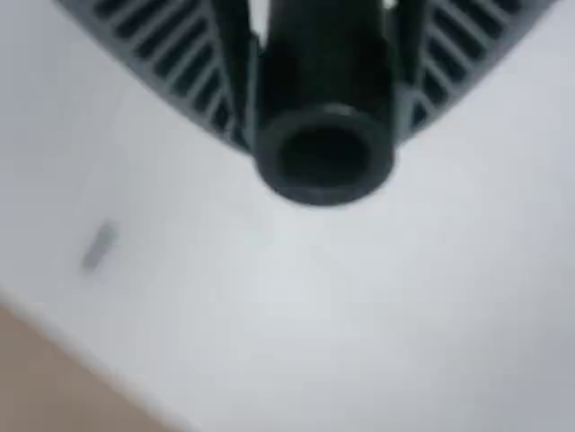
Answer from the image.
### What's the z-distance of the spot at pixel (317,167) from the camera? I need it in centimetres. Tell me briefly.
The spot at pixel (317,167) sits 11.9 centimetres from the camera.

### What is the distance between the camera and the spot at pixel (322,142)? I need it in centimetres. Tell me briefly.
The distance between the lens and the spot at pixel (322,142) is 12.0 centimetres.

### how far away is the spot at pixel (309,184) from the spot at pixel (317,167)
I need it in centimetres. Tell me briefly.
distance from the spot at pixel (317,167) to the spot at pixel (309,184) is roughly 0.6 centimetres

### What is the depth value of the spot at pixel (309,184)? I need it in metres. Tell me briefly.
The spot at pixel (309,184) sits 0.118 metres from the camera.

